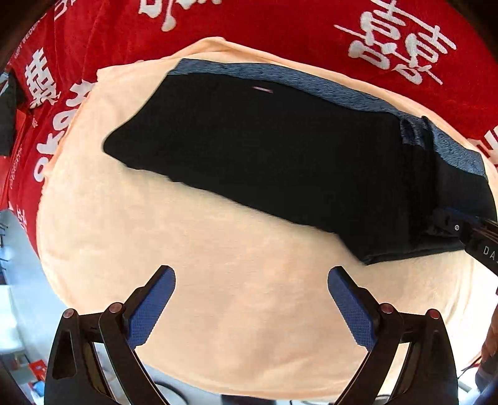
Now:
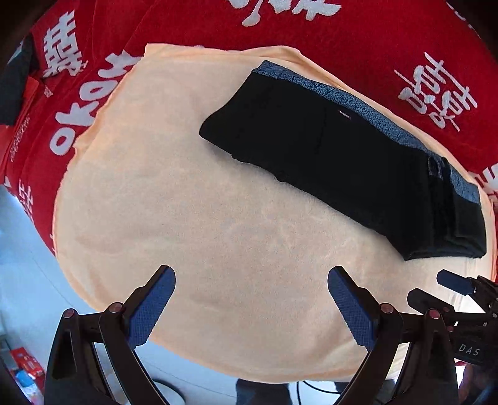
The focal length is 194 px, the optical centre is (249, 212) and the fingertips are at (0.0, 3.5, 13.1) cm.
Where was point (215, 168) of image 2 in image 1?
[125, 181]
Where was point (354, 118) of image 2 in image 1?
[278, 90]
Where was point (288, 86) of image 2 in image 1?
[200, 78]
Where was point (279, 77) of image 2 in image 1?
[189, 71]
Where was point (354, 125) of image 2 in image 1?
[280, 98]
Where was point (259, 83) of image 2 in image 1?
[171, 84]
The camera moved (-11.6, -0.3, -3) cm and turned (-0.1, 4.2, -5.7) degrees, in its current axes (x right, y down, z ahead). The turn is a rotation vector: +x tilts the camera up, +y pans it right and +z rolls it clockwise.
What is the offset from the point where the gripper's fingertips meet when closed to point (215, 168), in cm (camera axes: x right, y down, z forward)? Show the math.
Same point in image 1: (125, 181)
Lens distortion: too large to triangulate
Depth ≈ 21.0 cm
Right of the camera ≈ -3.8 cm
Down from the camera ≈ -4.9 cm
Offset = (right, down, depth) − fingertips = (-3.8, -4.9, 21.0) − (0.0, 3.5, 13.1) = (-3.8, -8.4, 7.9) cm
Between the fingers? no
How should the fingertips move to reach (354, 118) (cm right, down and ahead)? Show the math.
Same point in image 1: (278, 90)
Lens distortion: too large to triangulate
Depth ≈ 22.2 cm
Right of the camera ≈ 14.9 cm
Down from the camera ≈ -13.4 cm
Offset = (right, down, depth) − fingertips = (14.9, -13.4, 22.2) − (0.0, 3.5, 13.1) = (14.9, -16.9, 9.1) cm
Between the fingers? no
